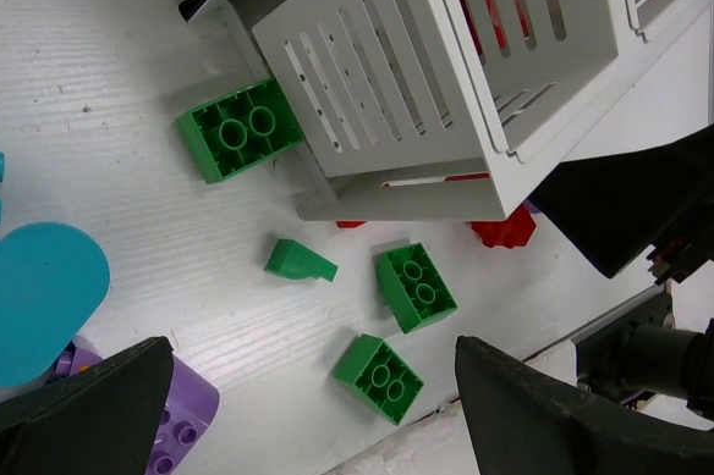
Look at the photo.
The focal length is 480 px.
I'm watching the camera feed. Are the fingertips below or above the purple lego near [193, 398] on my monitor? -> Above
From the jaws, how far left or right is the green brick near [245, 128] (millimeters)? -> Left 32 millimeters
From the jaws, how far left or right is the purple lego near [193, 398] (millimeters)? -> Left 57 millimeters
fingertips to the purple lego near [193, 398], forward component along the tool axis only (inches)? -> 0.8 inches
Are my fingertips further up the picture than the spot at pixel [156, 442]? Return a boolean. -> True
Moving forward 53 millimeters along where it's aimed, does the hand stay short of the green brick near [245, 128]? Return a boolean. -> True
